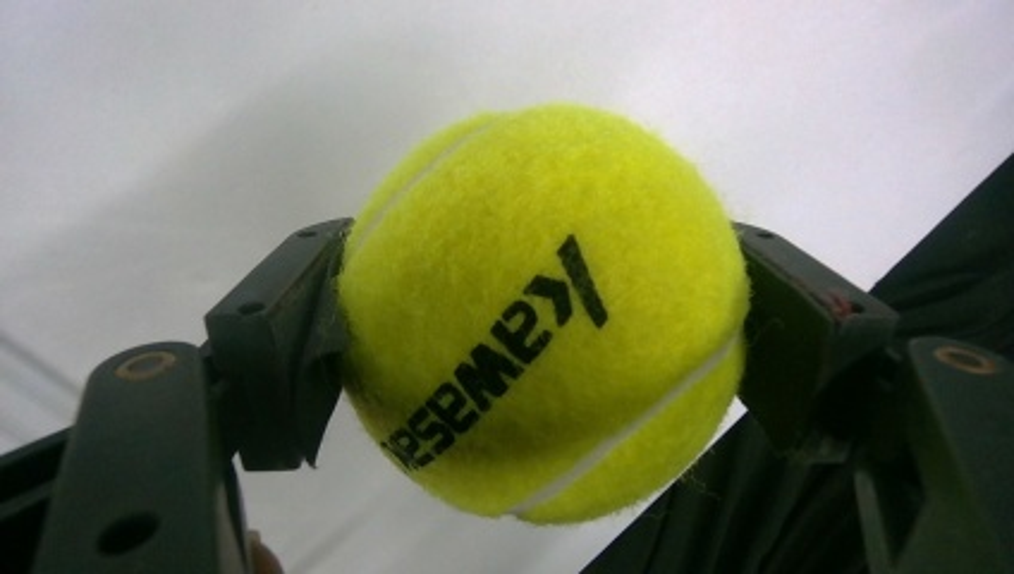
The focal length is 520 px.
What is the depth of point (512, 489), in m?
0.07
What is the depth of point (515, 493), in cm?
7.1
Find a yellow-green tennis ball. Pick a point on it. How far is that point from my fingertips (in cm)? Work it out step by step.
Where the fingertips would meet: pixel (530, 264), depth ≈ 10.8 cm
Yellow-green tennis ball: pixel (544, 288), depth ≈ 6.1 cm
Ahead = object depth − fingertip depth = 6.1 − 10.8 = -4.7 cm
Right of the fingertips ≈ 0.0 cm
Down from the fingertips ≈ 0.5 cm
Straight-line distance = √(ahead² + right² + down²) = √((-4.7)² + 0.0² + 0.5²) = 4.7 cm
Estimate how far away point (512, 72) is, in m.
0.15
